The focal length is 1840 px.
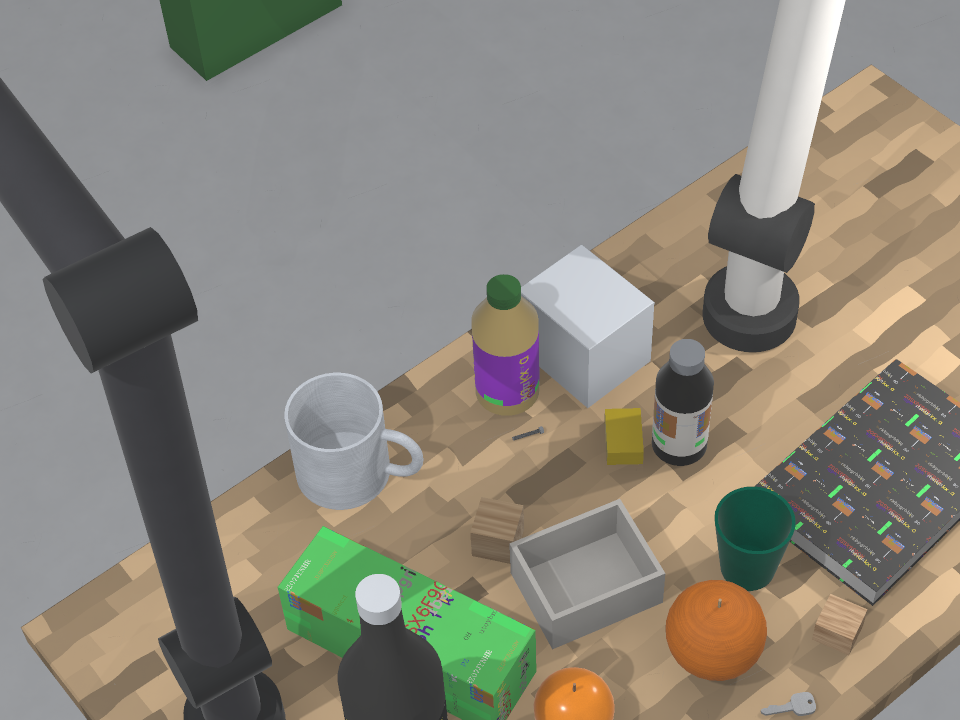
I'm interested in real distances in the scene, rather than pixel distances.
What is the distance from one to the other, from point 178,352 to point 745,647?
4.775 ft

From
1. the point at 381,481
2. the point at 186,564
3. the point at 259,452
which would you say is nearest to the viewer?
the point at 186,564

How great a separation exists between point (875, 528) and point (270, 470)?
53.8 cm

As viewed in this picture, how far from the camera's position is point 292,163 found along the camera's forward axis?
117.32 inches

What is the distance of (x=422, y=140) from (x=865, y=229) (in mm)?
1292

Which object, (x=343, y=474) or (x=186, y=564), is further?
(x=343, y=474)

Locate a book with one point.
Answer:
[876, 481]

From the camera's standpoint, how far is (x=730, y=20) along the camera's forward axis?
315.4 centimetres

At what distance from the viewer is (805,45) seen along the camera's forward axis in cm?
150.9

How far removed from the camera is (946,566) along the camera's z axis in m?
1.583

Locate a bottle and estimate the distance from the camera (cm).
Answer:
(682,405), 158.5 cm

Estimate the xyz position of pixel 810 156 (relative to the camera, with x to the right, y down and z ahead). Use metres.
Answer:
(0.338, -0.208, 1.886)

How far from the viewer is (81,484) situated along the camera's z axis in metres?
2.606

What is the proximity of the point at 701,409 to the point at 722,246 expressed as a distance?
0.517 feet

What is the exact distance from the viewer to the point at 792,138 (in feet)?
5.135

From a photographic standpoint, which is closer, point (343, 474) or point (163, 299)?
point (163, 299)

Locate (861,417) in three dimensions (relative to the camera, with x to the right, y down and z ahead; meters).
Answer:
(0.342, 0.052, 1.653)

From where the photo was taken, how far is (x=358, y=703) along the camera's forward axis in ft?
4.282

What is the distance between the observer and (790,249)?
1625 mm
